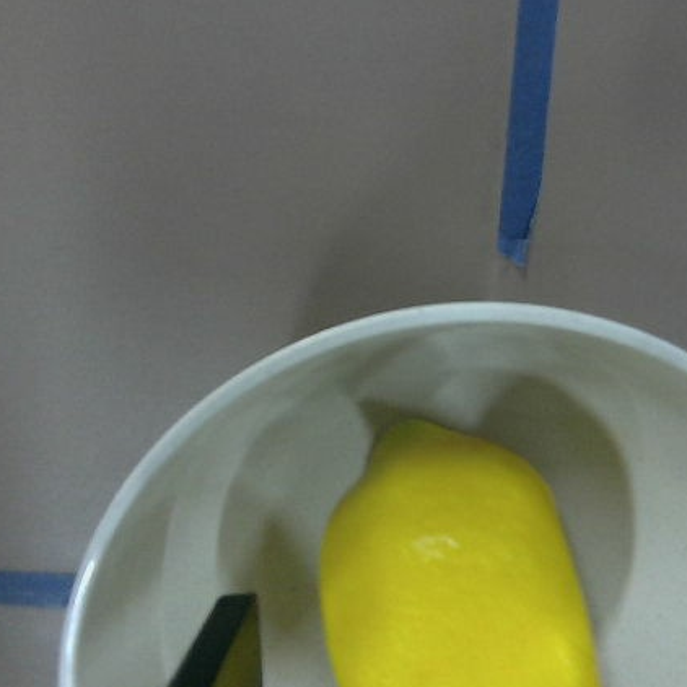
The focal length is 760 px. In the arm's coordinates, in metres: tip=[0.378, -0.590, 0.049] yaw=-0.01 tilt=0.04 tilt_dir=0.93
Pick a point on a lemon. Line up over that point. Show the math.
Lemon: pixel (455, 611)
Going straight down, the gripper lands at: (484, 608)
Gap right in the picture ≈ -0.007 m
Gap up in the picture ≈ 0.002 m
Picture right, in the arm's axes = (cos(yaw), sin(yaw)) = (cos(-0.01), sin(-0.01)) = (1.000, -0.010)
Picture up, in the arm's axes = (-sin(yaw), cos(yaw)) = (0.010, 1.000)
Move = gap right × picture right + gap up × picture up = -0.007 × (1.000, -0.010) + 0.002 × (0.010, 1.000) = (-0.007, 0.002) m
New position = tip + move = (0.378, -0.590) + (-0.007, 0.002) = (0.371, -0.588) m
Distance to move = √((-0.007)² + 0.002²) = 0.007 m
Lined up before the move (within 0.02 m)? 0.007 < 0.02, so yes
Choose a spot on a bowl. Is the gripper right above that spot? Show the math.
Bowl: pixel (249, 484)
Going straight down, the gripper lands at: (484, 608)
Gap right in the picture ≈ -0.056 m
Gap up in the picture ≈ 0.019 m
Picture right, in the arm's axes = (cos(yaw), sin(yaw)) = (cos(-0.01), sin(-0.01)) = (1.000, -0.010)
Picture up, in the arm's axes = (-sin(yaw), cos(yaw)) = (0.010, 1.000)
Move = gap right × picture right + gap up × picture up = -0.056 × (1.000, -0.010) + 0.019 × (0.010, 1.000) = (-0.056, 0.020) m
New position = tip + move = (0.378, -0.590) + (-0.056, 0.020) = (0.322, -0.570) m
Distance to move = √((-0.056)² + 0.020²) = 0.059 m
Lined up (within 0.02 m)? 0.059 ≥ 0.02, so no
